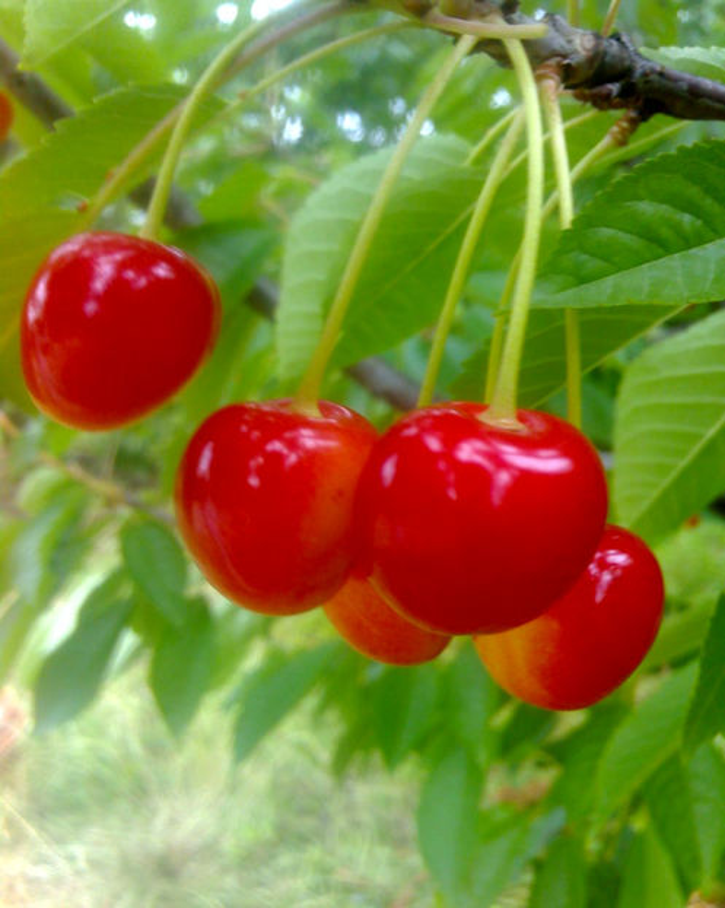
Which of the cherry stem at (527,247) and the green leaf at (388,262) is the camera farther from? green leaf
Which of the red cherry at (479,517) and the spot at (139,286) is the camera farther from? spot at (139,286)
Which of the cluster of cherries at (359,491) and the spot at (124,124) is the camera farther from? spot at (124,124)
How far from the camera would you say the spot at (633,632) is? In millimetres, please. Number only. 134
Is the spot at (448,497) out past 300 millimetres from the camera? no
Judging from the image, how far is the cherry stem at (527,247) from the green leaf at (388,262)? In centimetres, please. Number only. 5.3
